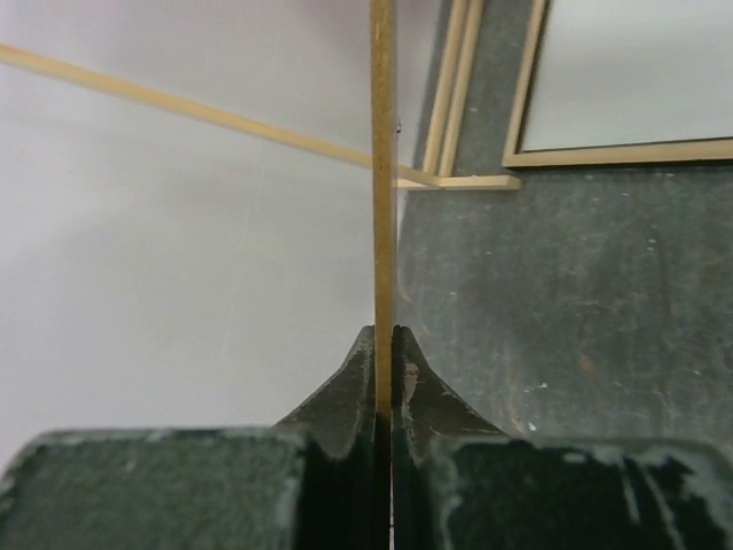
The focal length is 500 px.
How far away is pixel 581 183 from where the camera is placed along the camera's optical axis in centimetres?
51.1

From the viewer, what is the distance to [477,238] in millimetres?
636

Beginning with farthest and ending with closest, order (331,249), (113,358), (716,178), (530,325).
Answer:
(331,249)
(113,358)
(530,325)
(716,178)

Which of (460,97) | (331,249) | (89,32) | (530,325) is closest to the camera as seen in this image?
(530,325)

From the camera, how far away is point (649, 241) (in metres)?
0.441

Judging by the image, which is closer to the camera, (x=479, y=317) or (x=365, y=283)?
(x=479, y=317)

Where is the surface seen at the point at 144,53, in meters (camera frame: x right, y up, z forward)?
(-0.269, 0.270, 0.614)

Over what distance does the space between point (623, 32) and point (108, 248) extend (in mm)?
631

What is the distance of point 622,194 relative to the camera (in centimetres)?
47.0

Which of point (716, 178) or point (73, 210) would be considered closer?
point (716, 178)

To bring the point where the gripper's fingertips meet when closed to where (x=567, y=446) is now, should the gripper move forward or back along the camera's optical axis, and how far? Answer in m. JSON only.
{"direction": "back", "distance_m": 0.116}

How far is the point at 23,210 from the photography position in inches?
22.62

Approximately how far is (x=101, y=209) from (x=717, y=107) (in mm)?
657

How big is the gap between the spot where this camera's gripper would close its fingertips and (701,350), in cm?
36.4

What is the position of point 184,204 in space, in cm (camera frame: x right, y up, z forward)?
(-23.6, 9.2, 65.9)

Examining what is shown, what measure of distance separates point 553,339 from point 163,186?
0.509 m

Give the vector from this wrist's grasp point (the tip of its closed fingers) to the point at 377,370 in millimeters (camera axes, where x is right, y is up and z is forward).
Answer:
(-4, -1, -45)

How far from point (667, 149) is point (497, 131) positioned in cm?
24.0

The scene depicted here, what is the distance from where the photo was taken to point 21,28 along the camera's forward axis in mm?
554

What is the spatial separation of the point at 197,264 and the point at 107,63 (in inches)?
10.24

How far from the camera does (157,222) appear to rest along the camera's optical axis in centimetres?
64.5

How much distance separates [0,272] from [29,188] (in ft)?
0.324

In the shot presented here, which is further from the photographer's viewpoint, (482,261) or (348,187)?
(348,187)

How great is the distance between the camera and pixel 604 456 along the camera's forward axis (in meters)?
0.032

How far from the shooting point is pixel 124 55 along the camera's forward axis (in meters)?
0.604

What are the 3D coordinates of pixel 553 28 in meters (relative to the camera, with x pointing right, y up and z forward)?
(0.220, 0.290, 0.567)

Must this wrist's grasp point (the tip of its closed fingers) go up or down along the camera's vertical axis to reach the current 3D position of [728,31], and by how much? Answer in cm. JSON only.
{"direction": "up", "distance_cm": 22.7}
